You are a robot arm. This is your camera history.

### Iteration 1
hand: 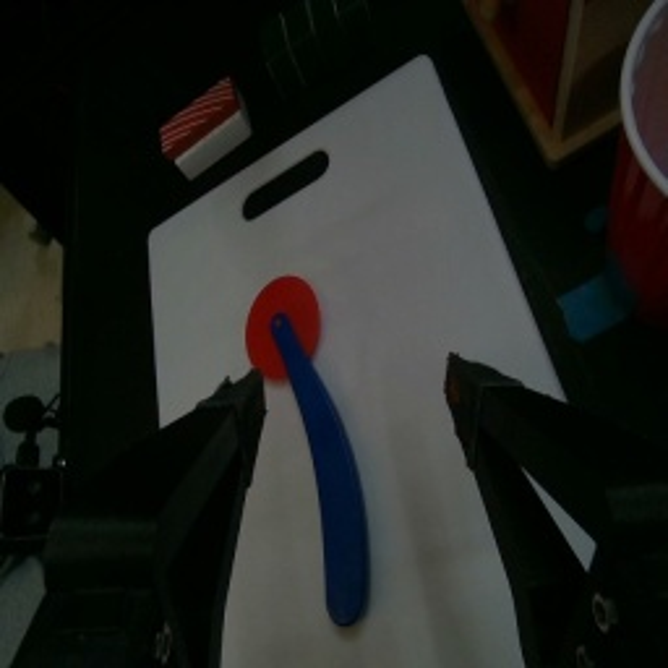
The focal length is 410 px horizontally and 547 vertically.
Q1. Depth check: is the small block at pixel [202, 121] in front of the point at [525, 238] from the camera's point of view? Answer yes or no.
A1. No


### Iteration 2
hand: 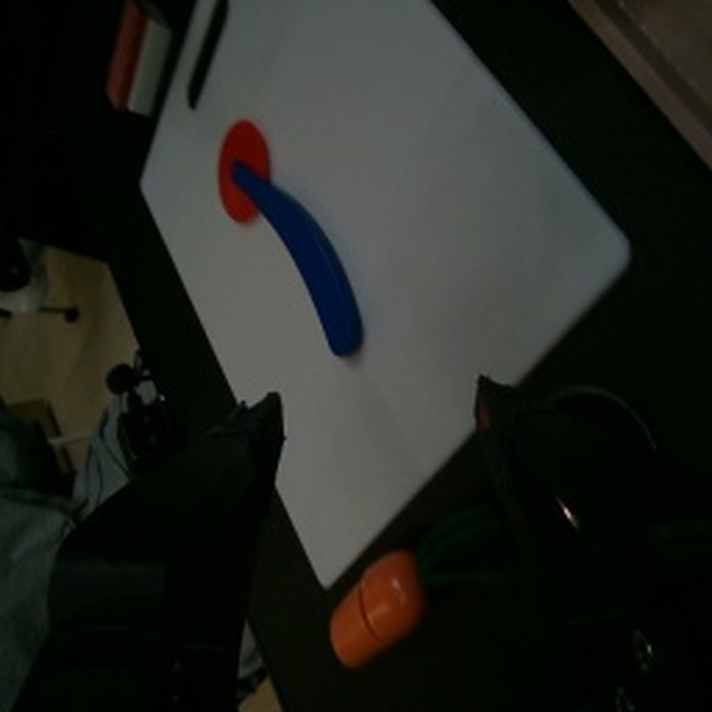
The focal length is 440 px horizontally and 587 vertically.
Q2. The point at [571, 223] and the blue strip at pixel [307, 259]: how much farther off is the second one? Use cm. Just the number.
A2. 8.7

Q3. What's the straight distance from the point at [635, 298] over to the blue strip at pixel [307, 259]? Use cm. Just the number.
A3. 19.3

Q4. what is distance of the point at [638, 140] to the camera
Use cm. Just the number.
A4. 19.4

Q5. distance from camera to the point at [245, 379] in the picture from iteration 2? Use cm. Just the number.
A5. 36.4

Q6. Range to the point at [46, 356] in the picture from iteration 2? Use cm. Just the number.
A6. 245.2

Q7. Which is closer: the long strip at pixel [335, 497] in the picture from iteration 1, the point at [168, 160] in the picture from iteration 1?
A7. long strip at pixel [335, 497] in the picture from iteration 1

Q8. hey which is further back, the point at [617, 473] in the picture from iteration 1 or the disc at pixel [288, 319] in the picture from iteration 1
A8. disc at pixel [288, 319] in the picture from iteration 1

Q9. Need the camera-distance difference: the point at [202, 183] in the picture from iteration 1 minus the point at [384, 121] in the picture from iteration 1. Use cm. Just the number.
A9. 5.1

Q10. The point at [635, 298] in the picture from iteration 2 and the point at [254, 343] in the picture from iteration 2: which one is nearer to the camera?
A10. point at [635, 298] in the picture from iteration 2

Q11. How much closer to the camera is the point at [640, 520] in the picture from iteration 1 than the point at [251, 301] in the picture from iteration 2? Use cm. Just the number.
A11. 28.7

